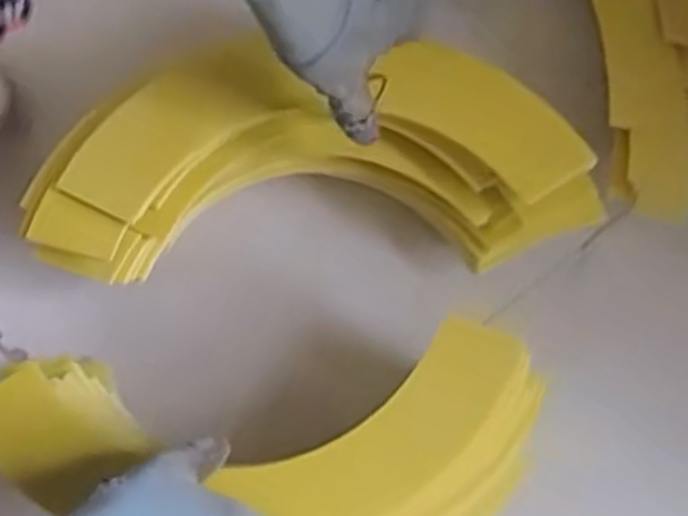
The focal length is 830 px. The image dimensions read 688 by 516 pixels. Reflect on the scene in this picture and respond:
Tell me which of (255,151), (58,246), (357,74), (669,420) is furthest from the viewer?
(669,420)

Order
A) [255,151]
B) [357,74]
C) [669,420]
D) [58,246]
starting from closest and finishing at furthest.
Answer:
1. [357,74]
2. [58,246]
3. [255,151]
4. [669,420]

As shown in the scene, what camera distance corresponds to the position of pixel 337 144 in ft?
1.865

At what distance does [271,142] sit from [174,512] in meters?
0.259

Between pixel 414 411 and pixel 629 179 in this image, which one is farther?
pixel 629 179

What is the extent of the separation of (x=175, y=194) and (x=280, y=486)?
0.669 ft

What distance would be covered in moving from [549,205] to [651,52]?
0.156m

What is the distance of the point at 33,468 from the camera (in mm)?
502

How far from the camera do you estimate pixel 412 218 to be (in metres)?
0.639

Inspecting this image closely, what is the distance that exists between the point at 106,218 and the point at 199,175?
72 millimetres

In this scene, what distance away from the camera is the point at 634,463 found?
72.7 centimetres

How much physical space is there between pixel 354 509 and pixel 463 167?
0.747ft

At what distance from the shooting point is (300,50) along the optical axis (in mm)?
438

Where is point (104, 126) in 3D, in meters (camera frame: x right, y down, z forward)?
(-0.152, -0.083, 0.529)

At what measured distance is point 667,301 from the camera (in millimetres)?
709

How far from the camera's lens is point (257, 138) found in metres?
0.568

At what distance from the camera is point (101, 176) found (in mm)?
526

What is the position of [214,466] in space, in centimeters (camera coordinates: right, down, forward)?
(-7.8, 12.5, 49.5)

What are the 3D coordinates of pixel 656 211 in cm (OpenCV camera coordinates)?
(22.6, -3.4, 59.5)

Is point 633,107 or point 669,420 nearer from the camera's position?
point 633,107

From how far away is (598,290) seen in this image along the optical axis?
69.9 cm

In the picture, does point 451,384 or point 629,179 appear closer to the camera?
point 451,384

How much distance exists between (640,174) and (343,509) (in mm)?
317
